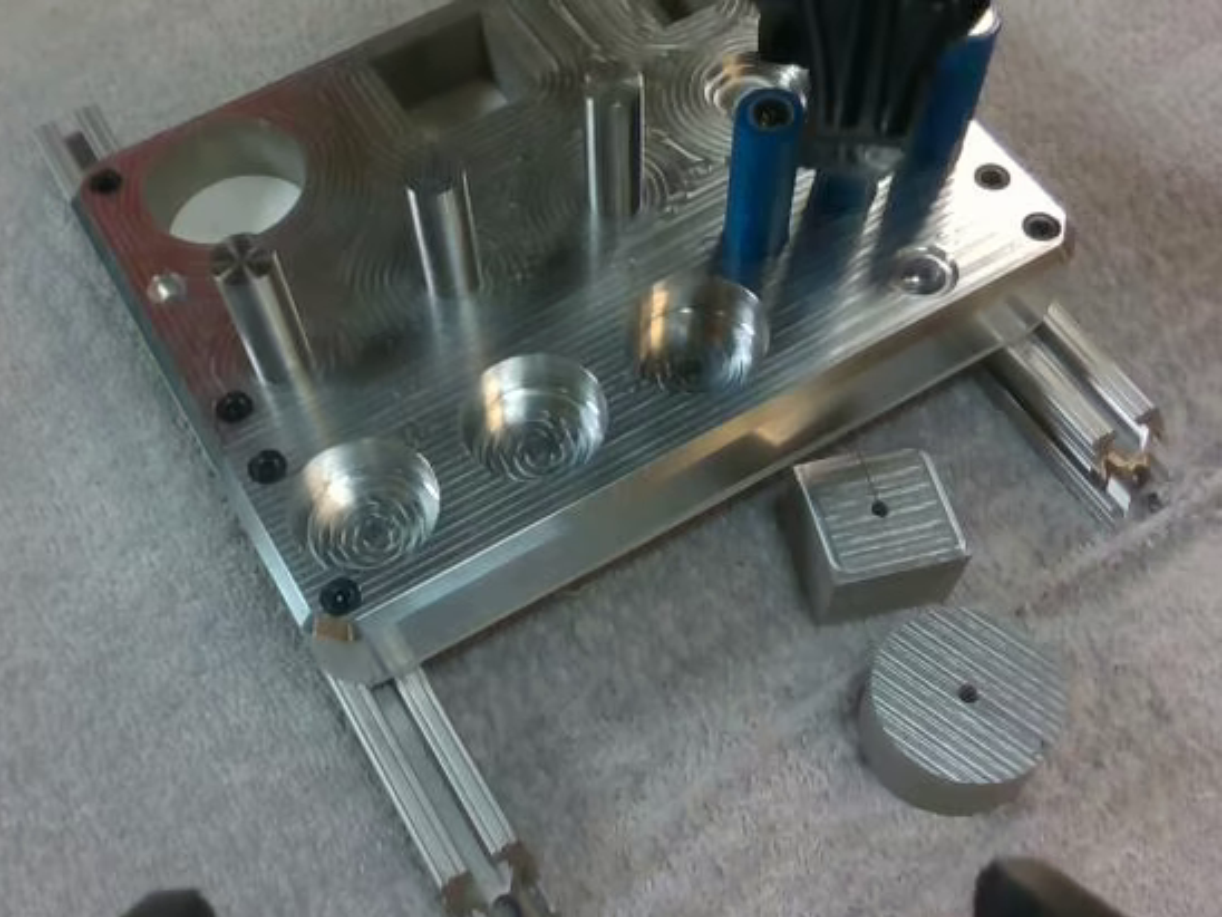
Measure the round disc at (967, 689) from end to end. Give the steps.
Actual size ~ 5.1 cm
Endpoints: (910, 801), (1001, 625)
Apparent size = sqrt((1001 - 910)**2 + (801 - 625)**2) = 198 px
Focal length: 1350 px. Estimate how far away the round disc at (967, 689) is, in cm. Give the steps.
Depth = focal length * actual size / apparent size = 1350 * 5.1 / 198 = 34.8 cm
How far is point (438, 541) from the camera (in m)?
0.34
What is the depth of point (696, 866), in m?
0.35
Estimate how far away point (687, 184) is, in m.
0.39
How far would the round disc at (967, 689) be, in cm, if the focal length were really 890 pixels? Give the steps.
Depth = focal length * actual size / apparent size = 890 * 5.1 / 198 = 22.9 cm
